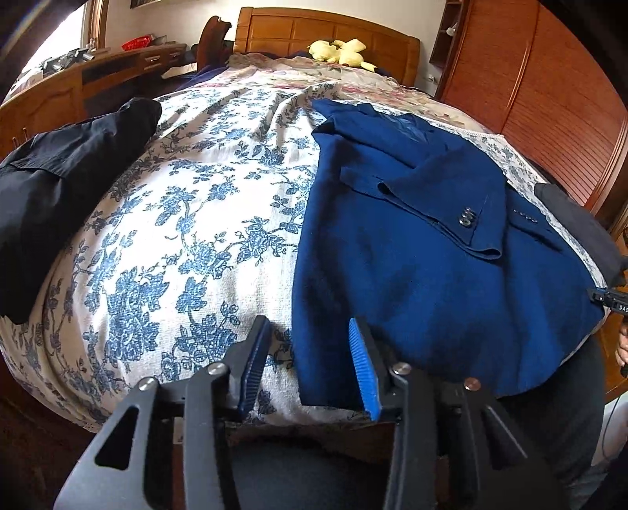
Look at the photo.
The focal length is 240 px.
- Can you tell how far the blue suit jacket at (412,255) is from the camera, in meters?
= 0.156
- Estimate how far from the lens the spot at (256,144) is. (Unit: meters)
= 0.286
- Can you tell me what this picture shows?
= Two black gripper arms reach toward a blue garment laid out on a bed with a blue-and-white floral sheet, with dark clothing on either side and a yellow plush toy near the wooden headboard.
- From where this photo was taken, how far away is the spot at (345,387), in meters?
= 0.092
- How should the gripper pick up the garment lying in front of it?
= Gently pinch an edge of the fabric.
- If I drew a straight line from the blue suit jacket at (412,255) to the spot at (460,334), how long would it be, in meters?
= 0.063
